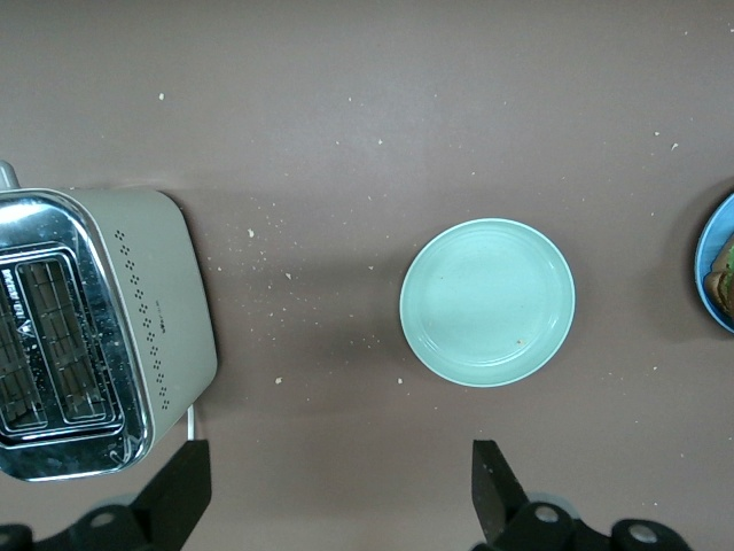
- To aim at the plate seen at column 487, row 297, where should the TCP go, across and up or down? (in m) No need to be exact.
- Right: 0.15 metres, up: 0.01 metres.
- Relative to the gripper, how far over to the left or right is the toaster? (in m) No need to be exact.
- Left: 0.20 metres.
- would 0.5 metres of forward travel leave the gripper short of the toaster
Answer yes or no.
- No.
- Along the approach direction, how far must the gripper still advance to reach the plate seen at column 487, row 297? (in m) No need to be exact.
- 0.36 metres.
